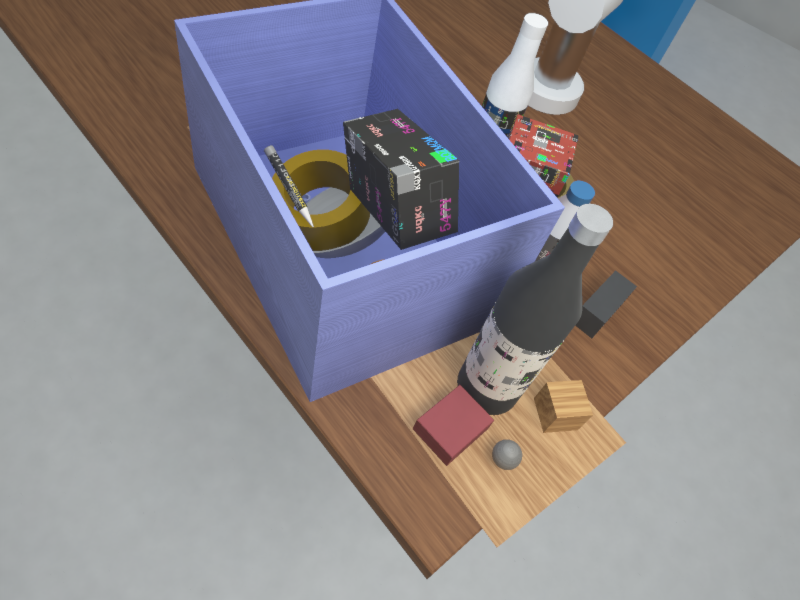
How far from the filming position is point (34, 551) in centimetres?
131.6

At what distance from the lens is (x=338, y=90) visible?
0.859 m

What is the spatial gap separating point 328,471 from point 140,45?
0.999m

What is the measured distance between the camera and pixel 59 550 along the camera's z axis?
1.325 meters

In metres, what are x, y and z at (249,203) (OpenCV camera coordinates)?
(-0.154, -0.099, 0.643)

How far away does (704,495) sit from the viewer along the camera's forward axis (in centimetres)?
164.4

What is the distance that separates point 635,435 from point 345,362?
1.301 metres

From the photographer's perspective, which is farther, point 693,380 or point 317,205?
point 693,380

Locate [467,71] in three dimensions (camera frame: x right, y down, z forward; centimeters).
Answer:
(11.6, -39.3, 108.0)

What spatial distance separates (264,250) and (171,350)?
1.084m

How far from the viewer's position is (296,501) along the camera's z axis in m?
1.462

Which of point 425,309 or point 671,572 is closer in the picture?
point 425,309

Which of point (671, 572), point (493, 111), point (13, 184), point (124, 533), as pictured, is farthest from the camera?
point (13, 184)

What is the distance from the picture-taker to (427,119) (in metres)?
0.771

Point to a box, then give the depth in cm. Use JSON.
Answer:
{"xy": [402, 177], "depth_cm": 55.5}

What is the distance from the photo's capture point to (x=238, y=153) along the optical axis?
0.616m

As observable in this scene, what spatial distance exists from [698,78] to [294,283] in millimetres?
2750

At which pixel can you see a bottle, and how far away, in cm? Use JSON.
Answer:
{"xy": [515, 76], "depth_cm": 81.9}

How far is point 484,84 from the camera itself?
106.8 cm
